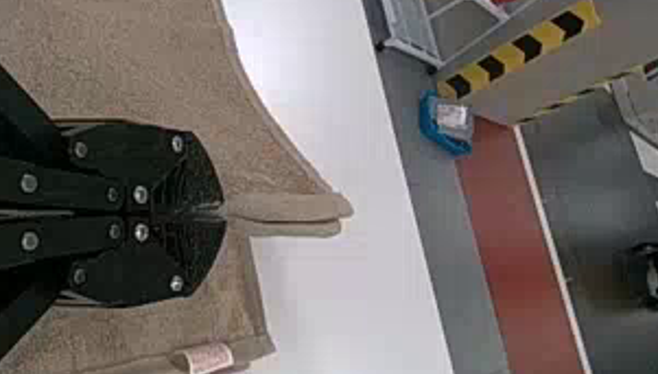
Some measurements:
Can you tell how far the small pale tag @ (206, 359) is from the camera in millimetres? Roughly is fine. About 307mm
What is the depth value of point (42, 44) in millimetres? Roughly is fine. About 311mm
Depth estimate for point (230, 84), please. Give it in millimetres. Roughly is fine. About 377mm
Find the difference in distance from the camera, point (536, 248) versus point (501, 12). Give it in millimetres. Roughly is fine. About 644mm
